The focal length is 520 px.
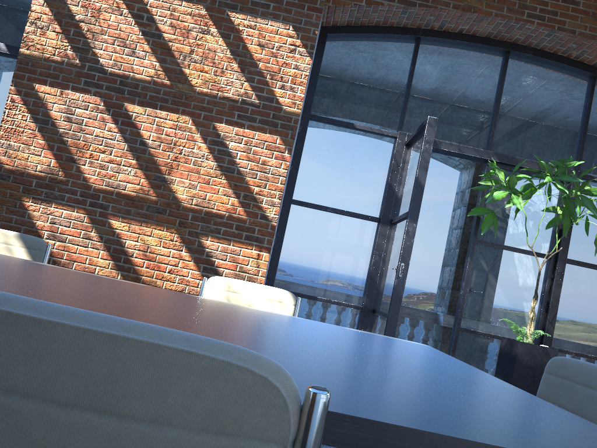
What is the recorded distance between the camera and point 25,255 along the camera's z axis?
285 cm

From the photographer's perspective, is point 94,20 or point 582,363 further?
point 94,20

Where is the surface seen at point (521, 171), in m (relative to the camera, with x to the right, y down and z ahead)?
(2.10, -0.69, 4.86)

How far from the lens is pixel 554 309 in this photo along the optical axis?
4745mm

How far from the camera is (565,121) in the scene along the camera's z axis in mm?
4945

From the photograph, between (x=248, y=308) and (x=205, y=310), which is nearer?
(x=205, y=310)

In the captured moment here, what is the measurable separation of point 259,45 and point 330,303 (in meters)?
2.35

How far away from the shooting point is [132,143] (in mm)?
4328

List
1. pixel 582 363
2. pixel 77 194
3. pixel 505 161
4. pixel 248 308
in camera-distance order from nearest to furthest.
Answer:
pixel 582 363 → pixel 248 308 → pixel 77 194 → pixel 505 161

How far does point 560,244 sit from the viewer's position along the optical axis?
189 inches

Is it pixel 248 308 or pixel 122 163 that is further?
pixel 122 163

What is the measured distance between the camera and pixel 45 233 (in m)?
4.26

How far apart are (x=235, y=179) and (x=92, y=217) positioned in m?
1.22

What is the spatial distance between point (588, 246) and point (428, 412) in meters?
4.69

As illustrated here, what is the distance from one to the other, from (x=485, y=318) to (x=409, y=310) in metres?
3.32

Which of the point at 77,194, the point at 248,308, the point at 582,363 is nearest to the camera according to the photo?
the point at 582,363

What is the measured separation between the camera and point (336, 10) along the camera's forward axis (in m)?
4.56

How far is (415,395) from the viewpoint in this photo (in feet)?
3.48

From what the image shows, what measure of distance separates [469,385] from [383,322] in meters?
2.89

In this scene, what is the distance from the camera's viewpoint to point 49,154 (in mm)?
4302

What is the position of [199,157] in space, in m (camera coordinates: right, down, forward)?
(-0.83, -0.73, 4.34)

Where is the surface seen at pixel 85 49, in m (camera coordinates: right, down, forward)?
(-1.80, -1.64, 4.37)

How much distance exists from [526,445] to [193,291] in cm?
366
